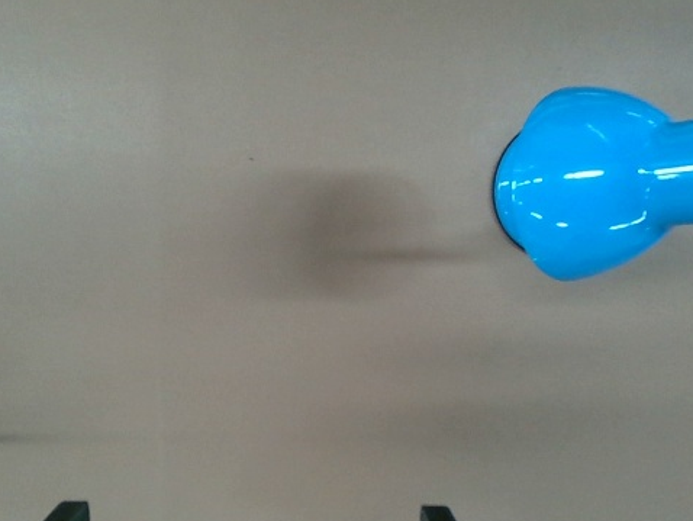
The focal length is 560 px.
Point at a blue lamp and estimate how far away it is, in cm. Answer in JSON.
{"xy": [598, 180], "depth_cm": 30.1}
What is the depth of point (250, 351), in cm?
57.4
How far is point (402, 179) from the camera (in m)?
0.55
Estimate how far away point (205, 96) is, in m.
0.53
